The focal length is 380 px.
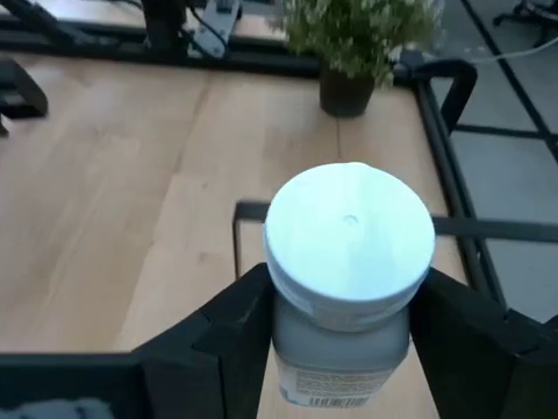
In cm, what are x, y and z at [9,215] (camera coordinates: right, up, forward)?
(-25.7, -0.6, 37.4)

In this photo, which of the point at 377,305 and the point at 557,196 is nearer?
the point at 377,305

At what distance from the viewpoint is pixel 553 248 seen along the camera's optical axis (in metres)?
1.381

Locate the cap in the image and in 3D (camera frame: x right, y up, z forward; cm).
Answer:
[350, 233], at (1.6, -0.5, 8.1)

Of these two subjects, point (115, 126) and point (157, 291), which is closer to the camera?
point (157, 291)

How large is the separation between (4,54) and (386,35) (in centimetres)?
53.1

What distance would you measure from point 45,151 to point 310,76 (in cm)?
35.1

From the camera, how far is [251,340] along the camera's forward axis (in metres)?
0.078

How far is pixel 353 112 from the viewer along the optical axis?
48.7 cm

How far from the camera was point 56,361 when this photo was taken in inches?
1.42

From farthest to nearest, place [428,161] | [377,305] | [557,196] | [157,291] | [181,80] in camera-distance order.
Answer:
[557,196] > [181,80] > [428,161] > [157,291] > [377,305]

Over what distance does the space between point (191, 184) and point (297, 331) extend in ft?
1.116

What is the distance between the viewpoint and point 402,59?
54.9 cm

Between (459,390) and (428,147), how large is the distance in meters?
0.436

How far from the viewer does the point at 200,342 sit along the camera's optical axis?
0.202ft

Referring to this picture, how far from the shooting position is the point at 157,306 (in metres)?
0.320

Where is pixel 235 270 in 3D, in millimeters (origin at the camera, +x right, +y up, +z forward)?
(-39, -55, 343)

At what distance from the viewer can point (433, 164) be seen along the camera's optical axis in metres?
0.444
